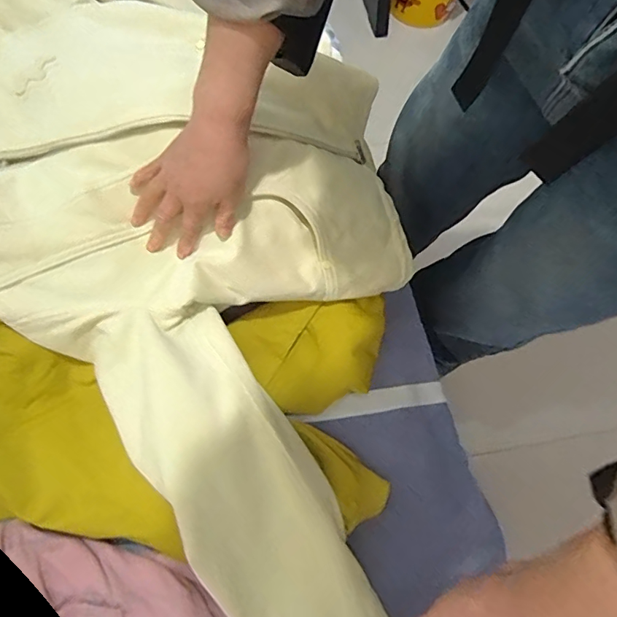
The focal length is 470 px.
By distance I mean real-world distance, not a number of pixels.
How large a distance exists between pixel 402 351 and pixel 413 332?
0.112ft

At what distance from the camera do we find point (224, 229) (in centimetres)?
43.9

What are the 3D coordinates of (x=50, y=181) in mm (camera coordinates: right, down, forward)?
(-259, -127, 430)

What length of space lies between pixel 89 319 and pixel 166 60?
28.9 cm

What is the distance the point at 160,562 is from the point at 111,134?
16.59 inches

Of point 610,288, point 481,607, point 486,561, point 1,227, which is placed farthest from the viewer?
point 486,561

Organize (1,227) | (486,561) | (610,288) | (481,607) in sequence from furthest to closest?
(486,561)
(610,288)
(1,227)
(481,607)

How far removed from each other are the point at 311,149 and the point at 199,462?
0.34m

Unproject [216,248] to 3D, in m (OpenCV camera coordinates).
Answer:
(-0.094, -0.062, 0.462)

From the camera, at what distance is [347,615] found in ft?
1.44

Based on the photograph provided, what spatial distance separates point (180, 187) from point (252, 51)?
0.14m

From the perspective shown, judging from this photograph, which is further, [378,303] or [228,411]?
[378,303]

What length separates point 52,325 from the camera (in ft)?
1.38

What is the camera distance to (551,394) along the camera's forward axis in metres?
1.79

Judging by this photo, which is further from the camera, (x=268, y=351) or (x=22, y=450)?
(x=268, y=351)

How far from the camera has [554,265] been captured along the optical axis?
0.48m

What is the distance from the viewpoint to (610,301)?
485 mm

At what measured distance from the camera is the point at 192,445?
0.41 meters

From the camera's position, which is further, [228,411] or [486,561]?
[486,561]

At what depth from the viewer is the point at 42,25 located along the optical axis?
1.551 ft

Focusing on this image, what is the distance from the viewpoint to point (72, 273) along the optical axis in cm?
42.2

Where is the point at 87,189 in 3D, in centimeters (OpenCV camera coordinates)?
(-22.0, -11.8, 43.3)

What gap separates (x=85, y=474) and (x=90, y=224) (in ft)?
0.79
